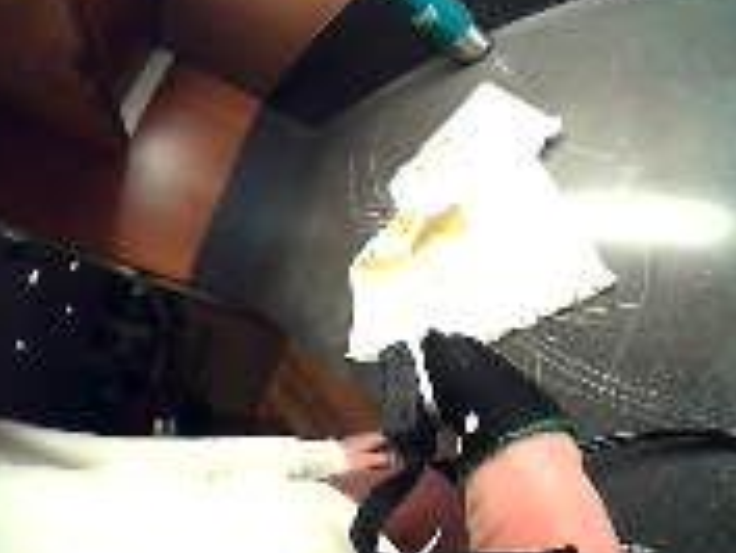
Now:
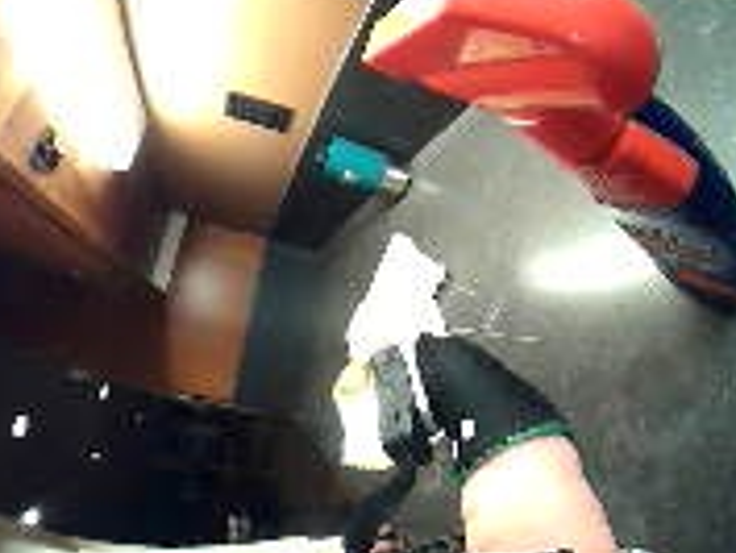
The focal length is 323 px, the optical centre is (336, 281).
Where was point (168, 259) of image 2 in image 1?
[140, 100]
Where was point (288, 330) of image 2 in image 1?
[267, 211]
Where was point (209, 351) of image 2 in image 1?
[170, 219]
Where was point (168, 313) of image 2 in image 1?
[127, 168]
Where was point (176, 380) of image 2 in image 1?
[121, 248]
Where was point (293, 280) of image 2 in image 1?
[280, 157]
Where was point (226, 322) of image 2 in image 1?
[195, 189]
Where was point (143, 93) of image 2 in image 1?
out of view
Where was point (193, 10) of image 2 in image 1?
out of view
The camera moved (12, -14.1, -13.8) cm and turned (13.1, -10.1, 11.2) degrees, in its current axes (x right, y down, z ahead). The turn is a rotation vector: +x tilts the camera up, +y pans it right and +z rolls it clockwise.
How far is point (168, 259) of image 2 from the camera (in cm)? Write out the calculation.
Same point in image 1: (140, 100)
Lens distortion: too large to triangulate
Depth by eye ≈ 110.2 cm
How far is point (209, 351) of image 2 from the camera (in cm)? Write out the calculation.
Same point in image 1: (170, 219)
Lens distortion: too large to triangulate
Depth by eye ≈ 110.2 cm
